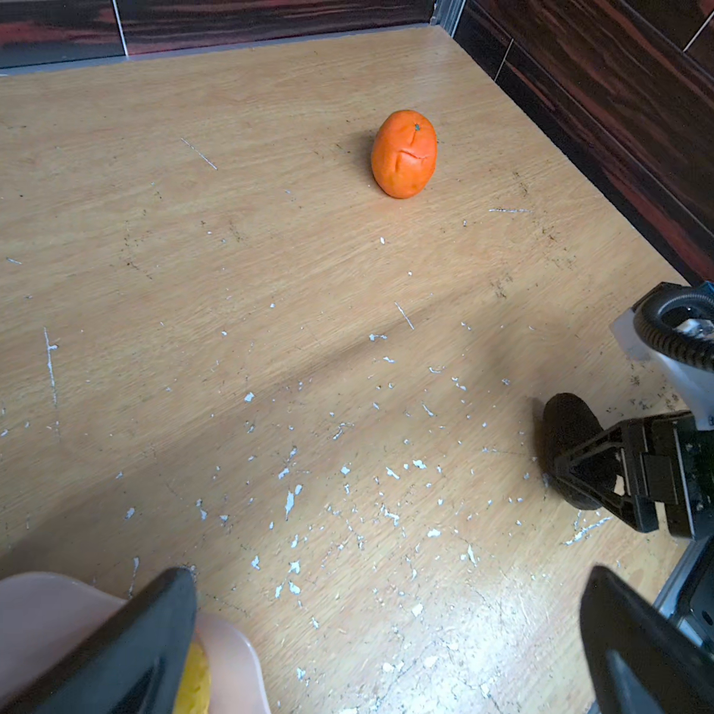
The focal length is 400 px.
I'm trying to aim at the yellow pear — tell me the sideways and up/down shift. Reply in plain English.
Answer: Depth aside, aligning with the yellow pear needs a move of 0.075 m left and 0.104 m down.
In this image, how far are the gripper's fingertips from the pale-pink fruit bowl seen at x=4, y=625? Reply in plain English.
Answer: The distance separating the pale-pink fruit bowl from the fingertips is 0.192 m.
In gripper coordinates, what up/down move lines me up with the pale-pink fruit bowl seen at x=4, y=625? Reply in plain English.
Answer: The up/down move of the end effector in its own frame that lines it up with the pale-pink fruit bowl seen at x=4, y=625 is 0.091 m down.
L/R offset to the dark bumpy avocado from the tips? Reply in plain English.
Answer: Centering the tool tip on the dark bumpy avocado calls for a sideways translation of 0.164 m right.
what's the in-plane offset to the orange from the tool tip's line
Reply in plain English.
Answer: Before approaching the orange, the arm must first move 0.035 m right and 0.076 m up.
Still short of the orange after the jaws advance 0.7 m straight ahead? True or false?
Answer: false
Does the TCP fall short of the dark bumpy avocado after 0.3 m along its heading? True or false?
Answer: false
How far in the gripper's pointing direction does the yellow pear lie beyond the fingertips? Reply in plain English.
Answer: Along the gripper's pointing direction, the yellow pear lies ahead of the fingertips by 0.031 m.
